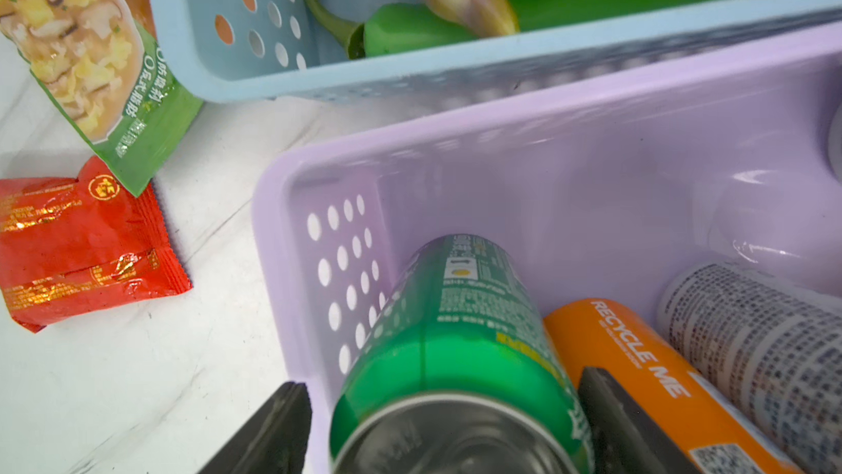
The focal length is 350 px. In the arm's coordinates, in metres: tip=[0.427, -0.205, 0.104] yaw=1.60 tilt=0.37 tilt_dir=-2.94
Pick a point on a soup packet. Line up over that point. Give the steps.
Soup packet: pixel (73, 21)
Spot straight below the gripper: (429, 282)
Gap right in the image ~ -0.172 m
Gap up in the image ~ 0.122 m
Image right, in the arm's axes = (cos(yaw), sin(yaw)) = (cos(1.60), sin(1.60)) = (-0.029, 1.000)
Image up, in the arm's axes = (-sin(yaw), cos(yaw)) = (-1.000, -0.029)
Move = gap right * image right + gap up * image up = -0.172 * (-0.029, 1.000) + 0.122 * (-1.000, -0.029) = (-0.117, -0.176) m
New position = tip + move = (0.427, -0.205) + (-0.117, -0.176) = (0.310, -0.381) m
Distance to move = sqrt((-0.117)**2 + (-0.176)**2) = 0.211 m
Lined up before moving (within 0.02 m)? 0.211 >= 0.02, so no
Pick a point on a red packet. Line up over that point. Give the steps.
Red packet: pixel (73, 246)
Spot straight below the gripper: (429, 282)
Gap right in the image ~ -0.182 m
Gap up in the image ~ 0.019 m
Image right, in the arm's axes = (cos(yaw), sin(yaw)) = (cos(1.60), sin(1.60)) = (-0.029, 1.000)
Image up, in the arm's axes = (-sin(yaw), cos(yaw)) = (-1.000, -0.029)
Move = gap right * image right + gap up * image up = -0.182 * (-0.029, 1.000) + 0.019 * (-1.000, -0.029) = (-0.014, -0.183) m
New position = tip + move = (0.427, -0.205) + (-0.014, -0.183) = (0.413, -0.388) m
Distance to move = sqrt((-0.014)**2 + (-0.183)**2) = 0.184 m
Lined up before moving (within 0.02 m)? 0.184 >= 0.02, so no
